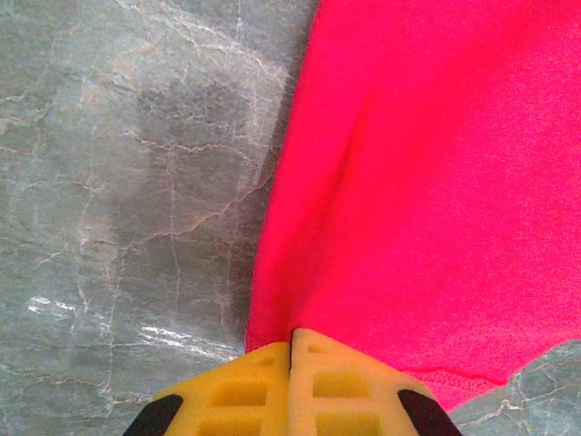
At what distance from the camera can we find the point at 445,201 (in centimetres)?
12.1

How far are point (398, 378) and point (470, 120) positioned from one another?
0.09m

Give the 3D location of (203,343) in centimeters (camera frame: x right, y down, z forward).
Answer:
(-2.8, 4.3, 12.2)

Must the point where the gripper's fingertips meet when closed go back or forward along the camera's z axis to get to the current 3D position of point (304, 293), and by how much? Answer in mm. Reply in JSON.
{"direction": "forward", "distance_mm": 26}

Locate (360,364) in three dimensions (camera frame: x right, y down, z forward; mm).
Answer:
(15, 30, 74)

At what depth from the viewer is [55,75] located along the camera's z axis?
0.09 meters

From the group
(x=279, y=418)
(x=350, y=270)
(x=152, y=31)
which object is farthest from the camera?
(x=350, y=270)

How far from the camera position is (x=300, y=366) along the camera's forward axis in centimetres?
7.3

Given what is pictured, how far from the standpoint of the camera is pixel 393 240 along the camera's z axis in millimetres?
120

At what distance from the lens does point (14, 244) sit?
101mm

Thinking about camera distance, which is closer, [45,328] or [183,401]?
[183,401]

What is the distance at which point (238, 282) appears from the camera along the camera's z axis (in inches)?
4.72

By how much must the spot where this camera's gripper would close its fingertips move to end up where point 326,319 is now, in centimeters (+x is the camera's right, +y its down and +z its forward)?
(1.3, 0.0, 2.9)

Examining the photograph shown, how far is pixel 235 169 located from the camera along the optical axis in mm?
111

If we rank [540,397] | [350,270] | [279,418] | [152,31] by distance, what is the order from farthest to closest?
1. [540,397]
2. [350,270]
3. [152,31]
4. [279,418]

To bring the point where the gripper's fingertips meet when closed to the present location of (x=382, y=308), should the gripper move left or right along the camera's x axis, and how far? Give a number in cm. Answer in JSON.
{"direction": "right", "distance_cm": 3.3}

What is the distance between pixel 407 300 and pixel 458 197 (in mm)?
40

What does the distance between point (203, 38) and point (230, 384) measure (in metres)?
0.09

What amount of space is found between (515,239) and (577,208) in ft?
0.09

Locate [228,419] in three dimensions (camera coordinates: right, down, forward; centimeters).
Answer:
(-0.9, 3.3, 5.8)

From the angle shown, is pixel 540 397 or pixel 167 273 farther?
pixel 540 397

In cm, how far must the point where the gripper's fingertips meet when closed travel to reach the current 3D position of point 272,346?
1.1

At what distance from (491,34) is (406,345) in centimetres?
10.9

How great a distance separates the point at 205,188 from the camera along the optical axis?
0.11 m

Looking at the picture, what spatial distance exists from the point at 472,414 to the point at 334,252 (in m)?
0.12

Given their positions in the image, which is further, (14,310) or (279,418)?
(14,310)

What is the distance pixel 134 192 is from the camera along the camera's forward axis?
0.345 ft
